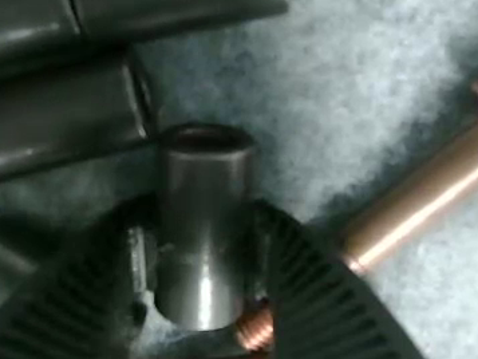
max dimension of the short dark sleeve at (204, 210) - 36 mm
the short dark sleeve at (204, 210) observed depth - 99 mm
width of the short dark sleeve at (204, 210) in scene - 16 mm
